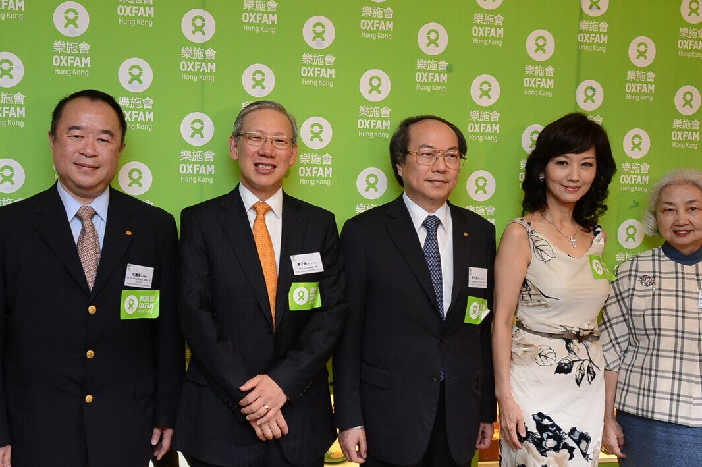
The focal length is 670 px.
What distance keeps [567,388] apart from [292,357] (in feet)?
3.61

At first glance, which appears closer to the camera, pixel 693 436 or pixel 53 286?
pixel 53 286

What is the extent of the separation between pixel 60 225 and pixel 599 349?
6.94 feet

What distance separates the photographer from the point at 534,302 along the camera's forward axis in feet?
8.73

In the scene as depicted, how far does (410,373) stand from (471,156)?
1135 mm

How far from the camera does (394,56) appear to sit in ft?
9.92

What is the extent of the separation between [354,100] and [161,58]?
843 millimetres

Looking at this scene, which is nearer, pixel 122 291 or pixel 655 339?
pixel 122 291

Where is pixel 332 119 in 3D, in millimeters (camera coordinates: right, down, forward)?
(-85, -495, 2951)

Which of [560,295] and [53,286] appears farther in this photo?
[560,295]

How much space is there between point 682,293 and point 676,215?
1.02ft

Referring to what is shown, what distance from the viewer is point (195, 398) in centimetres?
231

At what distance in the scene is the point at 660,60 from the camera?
3359 mm

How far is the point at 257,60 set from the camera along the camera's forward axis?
2870 millimetres

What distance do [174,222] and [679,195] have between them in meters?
2.02

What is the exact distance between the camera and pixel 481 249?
2654 millimetres

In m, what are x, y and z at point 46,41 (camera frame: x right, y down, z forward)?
(-1.24, -0.78, 2.68)

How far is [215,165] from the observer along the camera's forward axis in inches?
111

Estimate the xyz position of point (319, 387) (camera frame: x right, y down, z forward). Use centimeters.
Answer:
(-12, 56, 243)

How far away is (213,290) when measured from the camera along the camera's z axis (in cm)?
232

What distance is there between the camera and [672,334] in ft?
9.08
